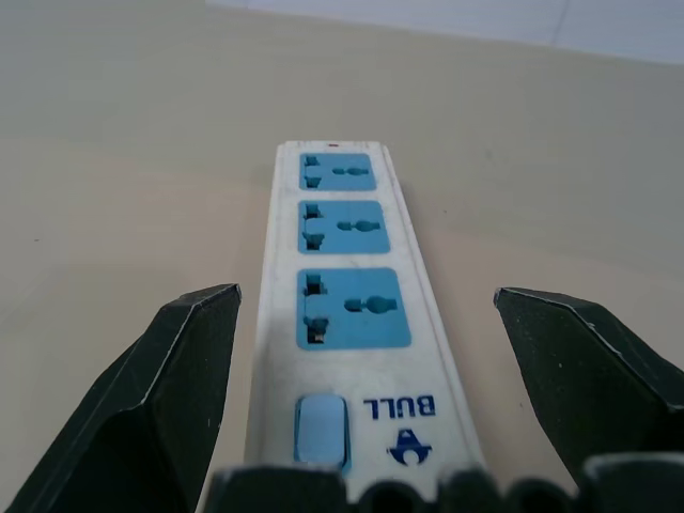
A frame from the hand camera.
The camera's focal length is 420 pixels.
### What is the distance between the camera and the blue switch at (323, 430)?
0.096 m

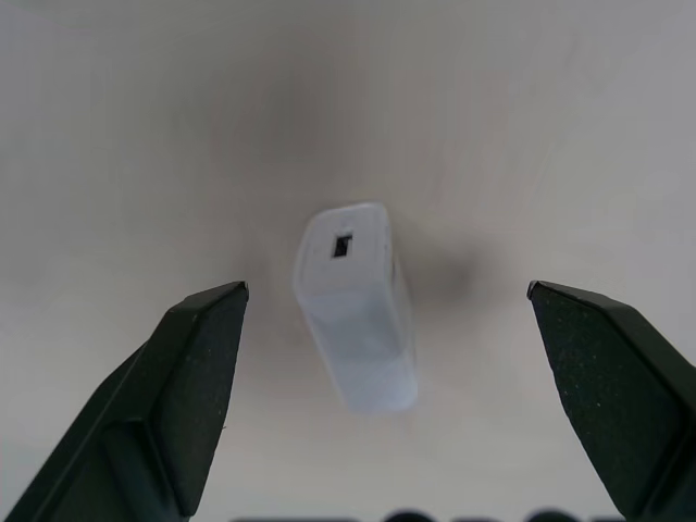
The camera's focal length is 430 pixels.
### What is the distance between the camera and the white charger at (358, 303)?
0.092 m

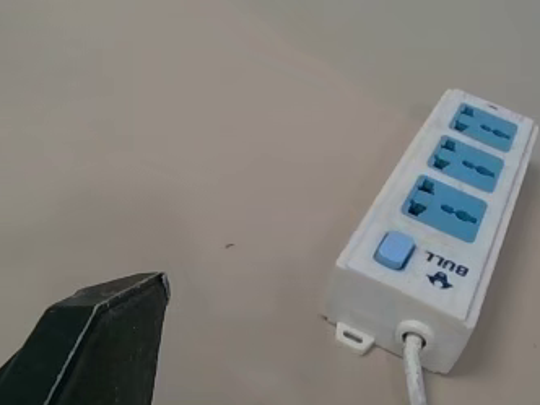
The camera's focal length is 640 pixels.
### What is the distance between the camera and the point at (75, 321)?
0.074 m

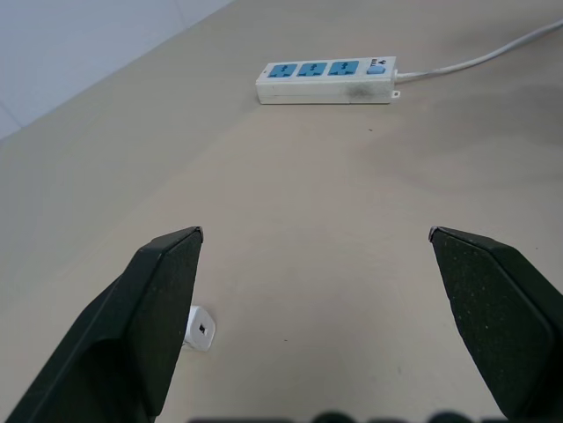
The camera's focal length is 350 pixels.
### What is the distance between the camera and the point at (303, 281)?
0.269 m

